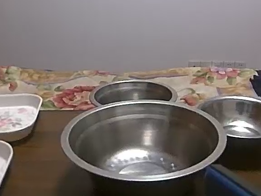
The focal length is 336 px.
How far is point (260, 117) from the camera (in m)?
0.44
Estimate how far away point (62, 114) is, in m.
0.54
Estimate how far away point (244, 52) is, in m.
2.18
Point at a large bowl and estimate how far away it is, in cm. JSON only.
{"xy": [142, 149], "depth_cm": 40.8}
